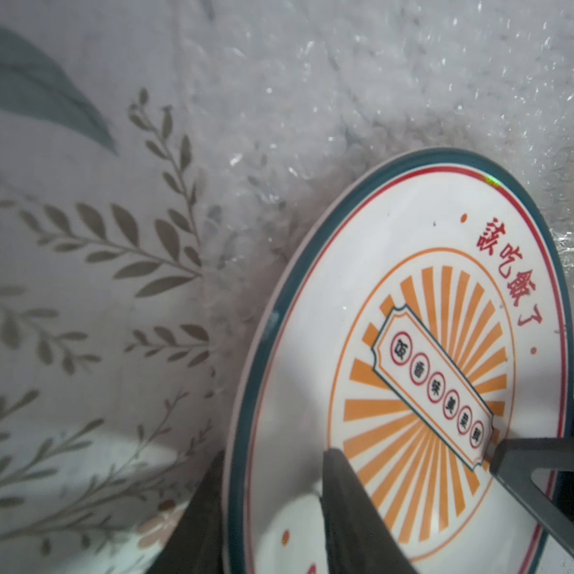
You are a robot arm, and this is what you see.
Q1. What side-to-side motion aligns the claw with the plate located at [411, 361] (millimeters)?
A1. Just about 46mm right.

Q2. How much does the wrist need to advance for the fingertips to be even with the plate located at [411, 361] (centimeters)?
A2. The plate located at [411, 361]: 3.3cm.

